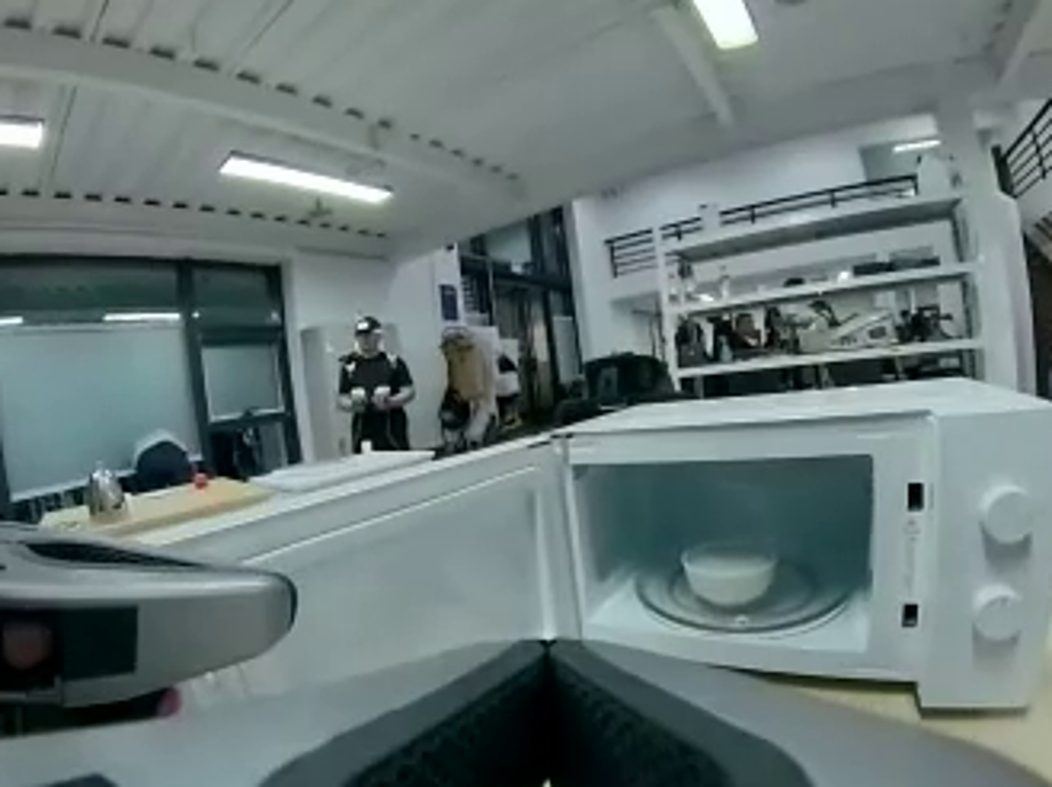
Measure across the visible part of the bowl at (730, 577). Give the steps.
Actual span: about 9.4 cm
Edge pixels: (685, 575), (775, 575)
Span in pixels = 775 - 685 = 90 px
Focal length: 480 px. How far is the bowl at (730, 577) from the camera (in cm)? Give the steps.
Distance from the camera = focal length * actual span / span in pixels = 480 * 9.4 / 90 = 50.1 cm
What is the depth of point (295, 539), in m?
0.28
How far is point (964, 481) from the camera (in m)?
0.29
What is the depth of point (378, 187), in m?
3.09
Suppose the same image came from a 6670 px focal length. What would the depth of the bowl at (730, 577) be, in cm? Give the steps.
Distance from the camera = focal length * actual span / span in pixels = 6670 * 9.4 / 90 = 696.6 cm
